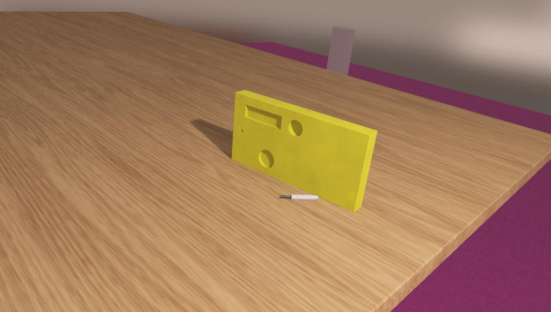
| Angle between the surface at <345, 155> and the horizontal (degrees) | 90° |
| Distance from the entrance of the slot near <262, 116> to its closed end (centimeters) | 0.5 centimetres |
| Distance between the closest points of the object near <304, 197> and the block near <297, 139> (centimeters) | 0.6 centimetres |
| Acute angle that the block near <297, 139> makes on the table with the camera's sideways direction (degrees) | 36° |
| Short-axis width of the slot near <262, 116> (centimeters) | 1.9 centimetres |
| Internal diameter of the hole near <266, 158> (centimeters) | 2.8 centimetres |
